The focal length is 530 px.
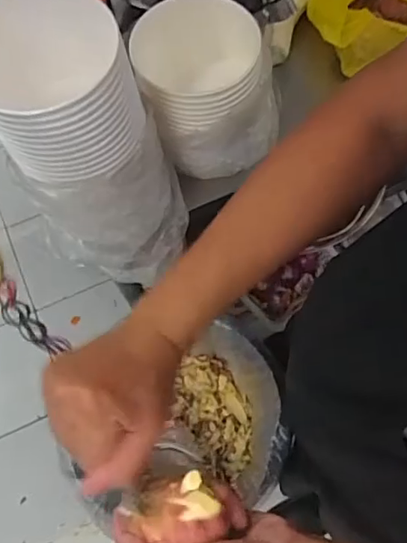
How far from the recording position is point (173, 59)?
622mm

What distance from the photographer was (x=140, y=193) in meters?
0.58

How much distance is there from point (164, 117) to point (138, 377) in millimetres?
315

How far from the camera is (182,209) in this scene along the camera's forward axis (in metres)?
0.65

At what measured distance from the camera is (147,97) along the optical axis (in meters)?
0.56

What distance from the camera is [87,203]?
54.6 centimetres

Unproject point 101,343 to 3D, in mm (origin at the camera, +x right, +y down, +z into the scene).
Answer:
(-70, 51, 382)

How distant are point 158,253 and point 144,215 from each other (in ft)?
0.23

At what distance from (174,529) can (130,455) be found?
5.8 centimetres

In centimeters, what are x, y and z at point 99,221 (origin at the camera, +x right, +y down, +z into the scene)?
(-10.6, -5.2, 56.9)

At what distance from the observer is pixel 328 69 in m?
0.78

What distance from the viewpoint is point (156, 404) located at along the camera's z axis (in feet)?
1.19

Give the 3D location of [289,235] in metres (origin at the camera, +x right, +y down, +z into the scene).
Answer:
(0.069, -0.028, 0.409)

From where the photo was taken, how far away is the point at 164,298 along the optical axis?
1.338 ft

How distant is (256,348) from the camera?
0.92 meters

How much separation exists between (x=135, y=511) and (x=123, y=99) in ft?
1.15
